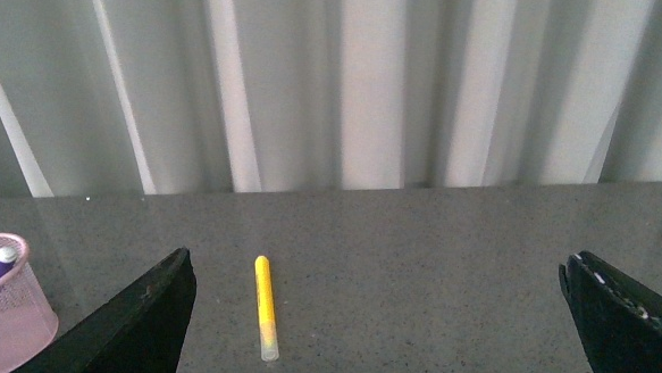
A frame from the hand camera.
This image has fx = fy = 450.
**Question:** Reading the image from right to left, which do you come to first, the purple pen seen at 5,259 or the yellow pen seen at 267,316?
**Answer:** the yellow pen

**Question:** If this photo were mirrored left-to-right, would the purple pen seen at 5,259 then appear to the right of the yellow pen seen at 267,316?
**Answer:** yes

